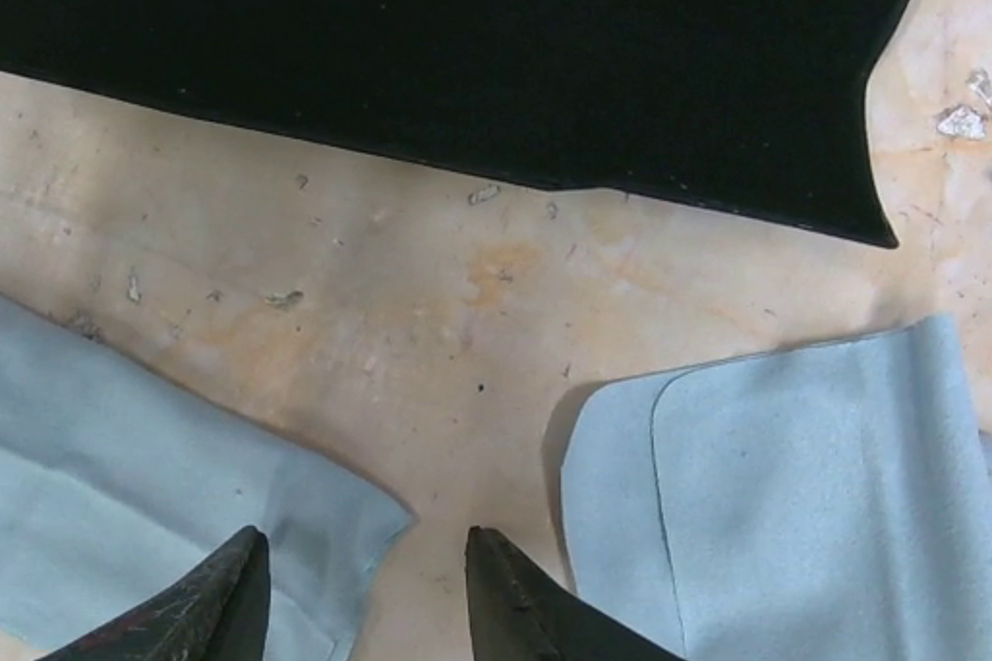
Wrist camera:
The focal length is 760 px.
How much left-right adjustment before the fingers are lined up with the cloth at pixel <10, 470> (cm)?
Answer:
7.6 left
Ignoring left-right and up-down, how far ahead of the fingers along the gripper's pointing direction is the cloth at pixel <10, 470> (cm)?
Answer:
1.7
